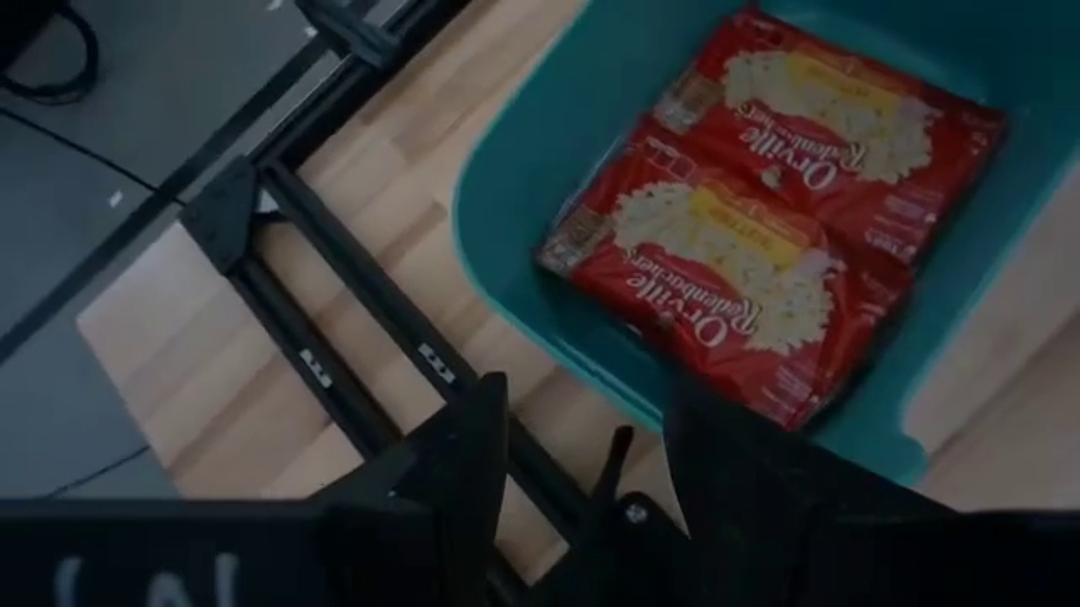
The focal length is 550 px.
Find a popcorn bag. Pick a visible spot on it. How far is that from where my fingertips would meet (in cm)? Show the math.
Where the fingertips would meet: at (595, 404), depth: about 11.0 cm
Popcorn bag: at (748, 292), depth: about 25.6 cm
Forward = object depth - fingertip depth = 25.6 - 11.0 = 14.6 cm
Right of the fingertips: about 8.5 cm
Down from the fingertips: about -2.7 cm
Total distance = sqrt(forward^2 + right^2 + down^2) = sqrt(14.6^2 + 8.5^2 + (-2.7)^2) = 17.1 cm
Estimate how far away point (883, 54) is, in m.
0.307
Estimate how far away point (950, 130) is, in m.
0.273
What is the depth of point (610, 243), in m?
0.273
